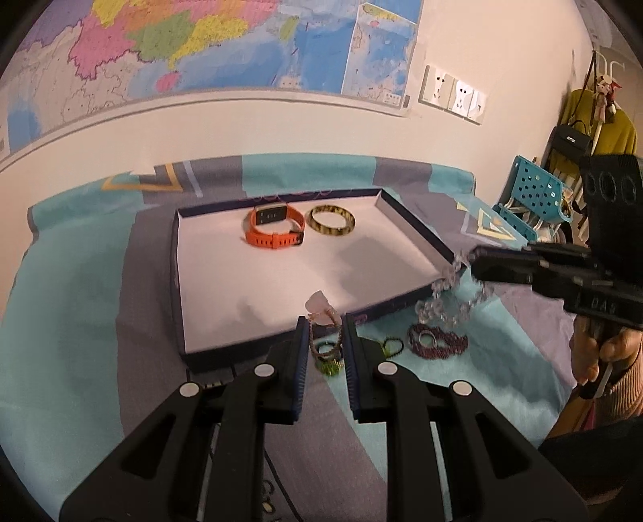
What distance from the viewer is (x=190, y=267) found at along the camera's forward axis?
226 millimetres

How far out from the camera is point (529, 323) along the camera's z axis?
0.24m

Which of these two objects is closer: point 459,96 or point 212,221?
point 212,221

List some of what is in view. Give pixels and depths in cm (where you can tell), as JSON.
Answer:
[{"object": "dark blue tray", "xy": [225, 353], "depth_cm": 15.2}, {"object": "maroon beaded bracelet", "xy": [438, 341]}, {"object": "yellow-black bangle", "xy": [332, 220]}, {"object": "pink cord bracelet", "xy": [322, 317]}, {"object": "orange watch", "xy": [275, 227]}, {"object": "blue perforated basket", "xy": [535, 193]}]

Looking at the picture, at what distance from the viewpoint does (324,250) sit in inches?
11.03

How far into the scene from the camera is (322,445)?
133 mm

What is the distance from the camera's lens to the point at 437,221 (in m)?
0.39

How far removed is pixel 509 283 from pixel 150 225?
37.1 centimetres

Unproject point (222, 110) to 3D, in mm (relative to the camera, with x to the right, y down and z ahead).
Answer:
(-150, -222, 297)

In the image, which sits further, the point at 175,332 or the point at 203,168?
the point at 203,168

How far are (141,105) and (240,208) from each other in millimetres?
234

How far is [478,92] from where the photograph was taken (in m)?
0.42

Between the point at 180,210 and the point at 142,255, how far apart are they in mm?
70

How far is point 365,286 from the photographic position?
9.82 inches

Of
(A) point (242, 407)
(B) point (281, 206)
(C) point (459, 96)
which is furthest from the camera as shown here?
(C) point (459, 96)

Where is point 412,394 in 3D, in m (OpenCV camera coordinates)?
(0.027, 0.042, 0.064)

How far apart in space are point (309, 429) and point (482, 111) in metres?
0.74

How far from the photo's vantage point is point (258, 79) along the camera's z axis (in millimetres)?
286
